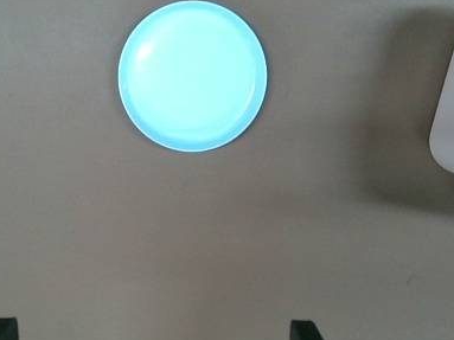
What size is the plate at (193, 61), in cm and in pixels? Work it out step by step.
Physical size ~ 18.5 cm
Edges: (192, 0), (192, 151)
Size in pixels = 151 - 0 = 151 px
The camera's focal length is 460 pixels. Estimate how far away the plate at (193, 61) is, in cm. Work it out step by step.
Distance from the camera = focal length * physical size / size in pixels = 460 * 18.5 / 151 = 56.4 cm
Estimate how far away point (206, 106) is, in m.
0.591
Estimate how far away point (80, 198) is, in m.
0.630
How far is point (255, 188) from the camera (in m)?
0.620
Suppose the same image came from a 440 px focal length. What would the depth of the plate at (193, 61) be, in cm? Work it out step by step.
Distance from the camera = focal length * physical size / size in pixels = 440 * 18.5 / 151 = 53.9 cm
